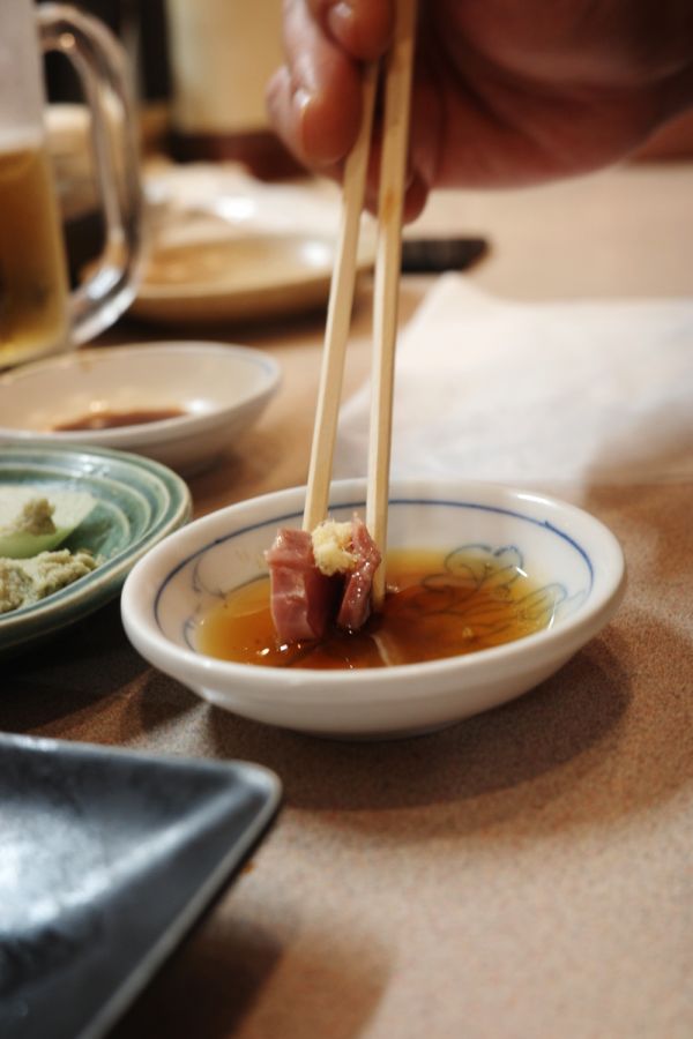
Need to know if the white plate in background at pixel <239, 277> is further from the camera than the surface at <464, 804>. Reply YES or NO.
YES
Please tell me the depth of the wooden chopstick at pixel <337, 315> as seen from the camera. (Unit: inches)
15.5 in
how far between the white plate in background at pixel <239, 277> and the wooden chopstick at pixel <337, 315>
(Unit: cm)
32.6 cm
